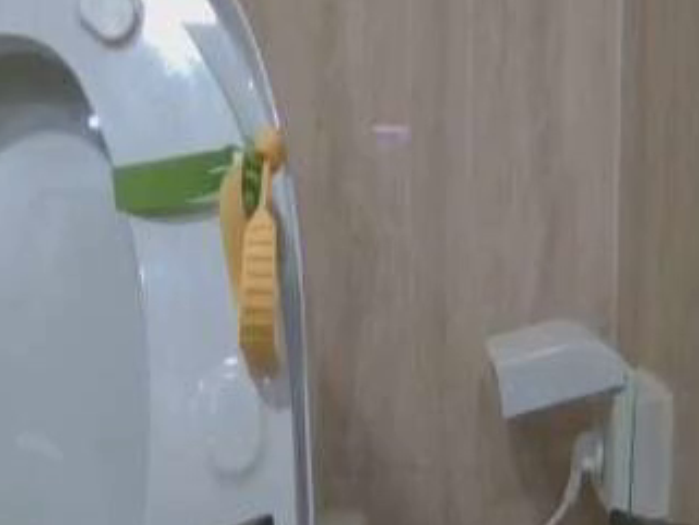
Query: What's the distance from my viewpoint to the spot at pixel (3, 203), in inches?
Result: 18.8 in
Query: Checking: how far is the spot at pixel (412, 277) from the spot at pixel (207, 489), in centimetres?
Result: 39.8 cm
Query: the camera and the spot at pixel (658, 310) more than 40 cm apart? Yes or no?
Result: yes
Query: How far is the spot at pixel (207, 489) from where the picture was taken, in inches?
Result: 14.3 in
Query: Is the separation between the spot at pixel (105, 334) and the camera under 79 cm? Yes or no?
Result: yes
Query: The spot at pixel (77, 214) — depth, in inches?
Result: 18.6 in
